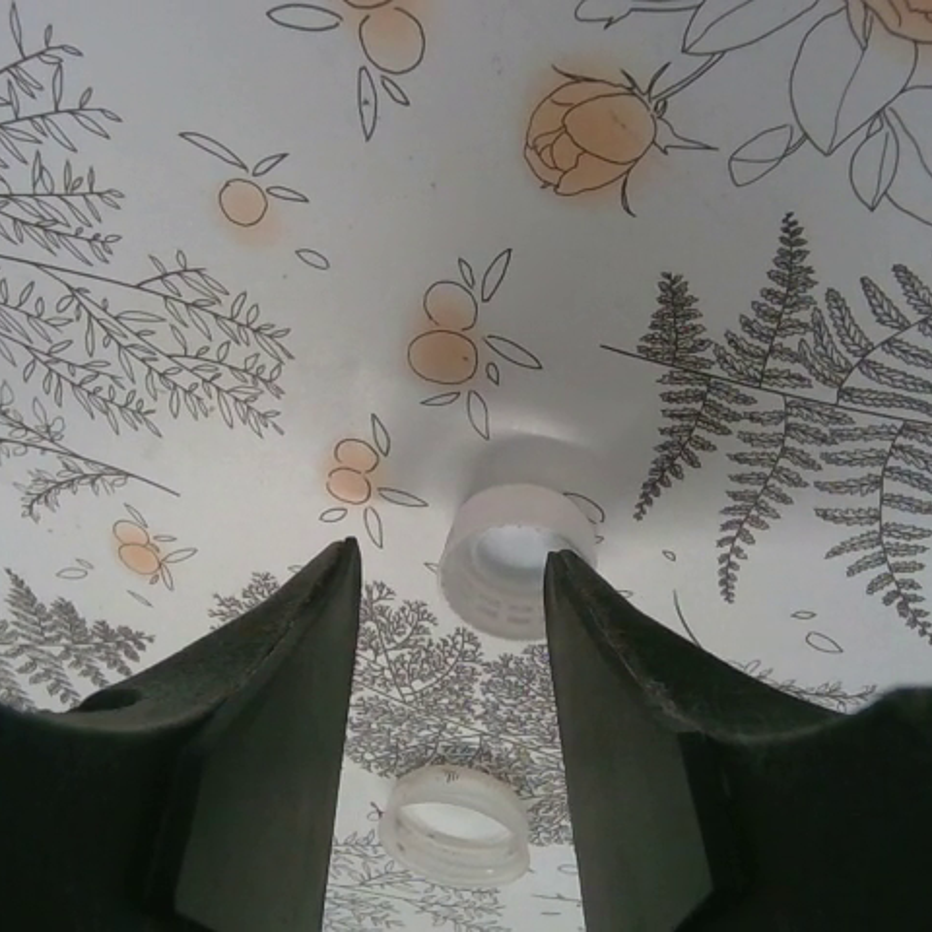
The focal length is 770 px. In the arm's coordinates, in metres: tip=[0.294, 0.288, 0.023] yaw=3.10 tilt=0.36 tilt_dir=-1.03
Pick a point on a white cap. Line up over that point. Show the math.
White cap: at (505, 532)
Where the gripper would land: (459, 535)
Error right in the image: about 0.009 m
Error up in the image: about 0.002 m
Image right, in the arm's axes = (cos(yaw), sin(yaw)) = (cos(3.10), sin(3.10)) = (-0.999, 0.042)
Image up, in the arm's axes = (-sin(yaw), cos(yaw)) = (-0.042, -0.999)
Move = error right * image right + error up * image up = 0.009 * (-0.999, 0.042) + 0.002 * (-0.042, -0.999) = (-0.009, -0.002) m
Goal = tip + move = (0.294, 0.288) + (-0.009, -0.002) = (0.285, 0.286) m
Distance to move = sqrt((-0.009)^2 + (-0.002)^2) = 0.009 m
Lined up already (within 0.02 m)? 0.009 < 0.02, so yes
